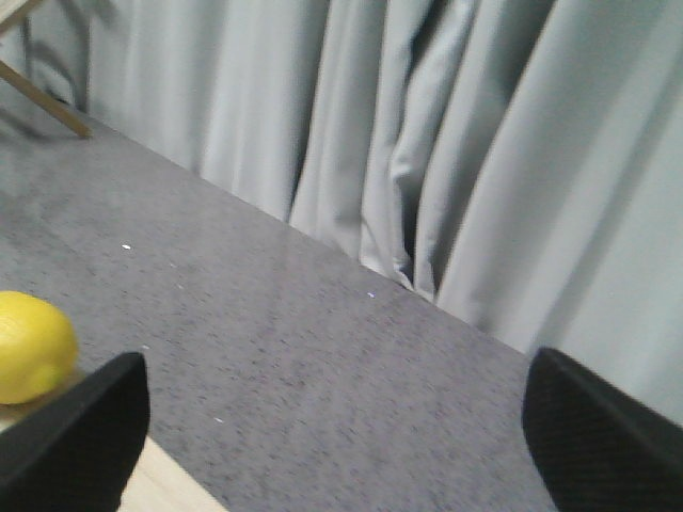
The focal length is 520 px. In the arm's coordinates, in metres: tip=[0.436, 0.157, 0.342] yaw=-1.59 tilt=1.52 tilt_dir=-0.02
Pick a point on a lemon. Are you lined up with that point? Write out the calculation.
Lemon: at (38, 349)
Spot straight below the gripper: below the picture
Error right in the picture ≈ -0.157 m
Error up in the picture ≈ 0.164 m
Picture right, in the arm's axes = (cos(yaw), sin(yaw)) = (cos(-1.59), sin(-1.59)) = (-0.019, -1.000)
Picture up, in the arm's axes = (-sin(yaw), cos(yaw)) = (1.000, -0.019)
Move = error right × picture right + error up × picture up = -0.157 × (-0.019, -1.000) + 0.164 × (1.000, -0.019) = (0.167, 0.154) m
Goal = tip + move = (0.436, 0.157) + (0.167, 0.154) = (0.603, 0.311) m
Length of the move = √(0.167² + 0.154²) = 0.227 m
Lined up (within 0.02 m)? 0.227 ≥ 0.02, so no
